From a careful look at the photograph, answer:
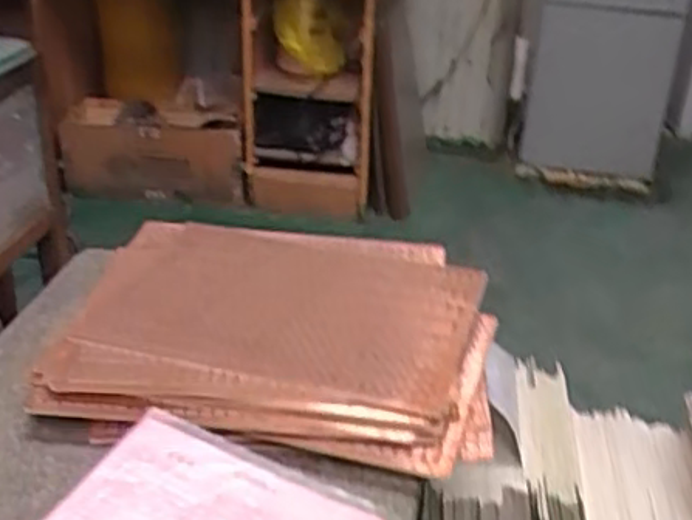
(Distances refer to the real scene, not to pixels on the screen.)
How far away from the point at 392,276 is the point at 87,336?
0.292 metres

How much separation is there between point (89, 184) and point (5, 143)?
1.386m

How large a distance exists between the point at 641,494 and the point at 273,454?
0.653 meters

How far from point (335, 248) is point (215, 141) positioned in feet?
4.136

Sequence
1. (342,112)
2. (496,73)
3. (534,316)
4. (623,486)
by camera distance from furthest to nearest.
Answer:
(496,73)
(342,112)
(534,316)
(623,486)

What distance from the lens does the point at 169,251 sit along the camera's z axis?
933 millimetres

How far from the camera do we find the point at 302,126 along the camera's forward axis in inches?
79.22

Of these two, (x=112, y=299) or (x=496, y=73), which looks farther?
(x=496, y=73)

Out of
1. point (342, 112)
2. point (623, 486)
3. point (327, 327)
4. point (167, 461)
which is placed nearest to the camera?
point (167, 461)

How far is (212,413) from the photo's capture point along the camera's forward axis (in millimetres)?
710

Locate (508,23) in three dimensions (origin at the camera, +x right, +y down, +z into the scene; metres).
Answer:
(0.413, -0.599, 2.246)

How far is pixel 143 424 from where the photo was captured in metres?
0.685

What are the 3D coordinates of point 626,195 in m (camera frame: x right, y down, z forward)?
(0.765, -0.176, 2.405)

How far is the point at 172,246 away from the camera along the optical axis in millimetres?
938

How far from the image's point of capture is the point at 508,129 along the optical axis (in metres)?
2.515

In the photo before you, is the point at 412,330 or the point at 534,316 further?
the point at 534,316

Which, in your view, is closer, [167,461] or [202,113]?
[167,461]

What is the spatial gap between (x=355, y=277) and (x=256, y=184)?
1.338 m

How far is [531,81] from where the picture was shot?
232.9 cm

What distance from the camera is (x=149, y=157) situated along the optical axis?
2.140 metres

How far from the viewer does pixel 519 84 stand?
8.044 ft

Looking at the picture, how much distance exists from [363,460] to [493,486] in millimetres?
298

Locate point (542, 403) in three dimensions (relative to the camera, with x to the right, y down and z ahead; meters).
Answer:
(0.253, 0.184, 1.135)
